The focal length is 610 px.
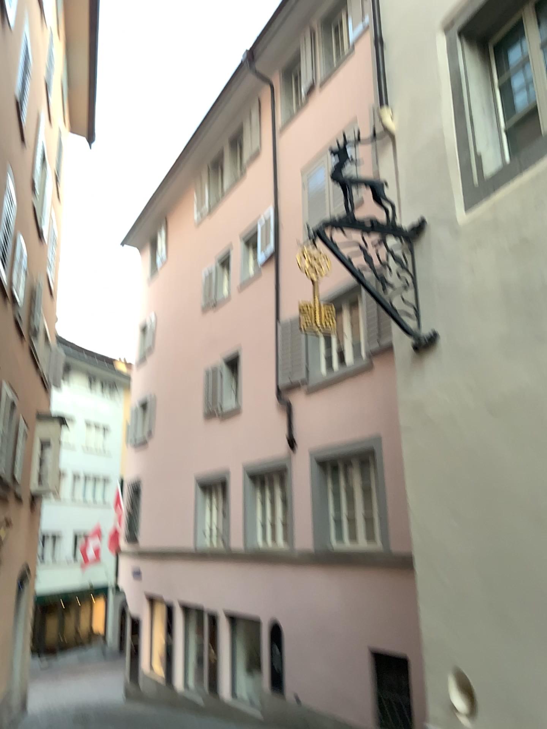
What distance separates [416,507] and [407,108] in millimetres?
3082

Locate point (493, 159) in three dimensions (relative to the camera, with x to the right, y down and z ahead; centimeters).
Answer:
(147, -137, 409)

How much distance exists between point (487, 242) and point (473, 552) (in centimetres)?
197

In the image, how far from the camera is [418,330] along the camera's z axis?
4.48 m

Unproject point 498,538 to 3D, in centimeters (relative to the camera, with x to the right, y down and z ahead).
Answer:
(133, 104, 361)

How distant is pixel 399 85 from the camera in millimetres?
4895

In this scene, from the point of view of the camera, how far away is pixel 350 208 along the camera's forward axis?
472 centimetres

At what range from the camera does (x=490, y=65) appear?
4277 millimetres

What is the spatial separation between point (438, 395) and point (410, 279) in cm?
96

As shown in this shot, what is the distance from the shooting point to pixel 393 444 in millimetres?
4770

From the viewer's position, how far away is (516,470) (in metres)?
3.52

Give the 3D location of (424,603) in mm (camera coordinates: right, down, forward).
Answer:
(1044, 1682, 4238)

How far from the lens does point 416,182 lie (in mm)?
4660

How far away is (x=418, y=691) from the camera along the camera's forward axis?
4.32 m

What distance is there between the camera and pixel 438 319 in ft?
14.1
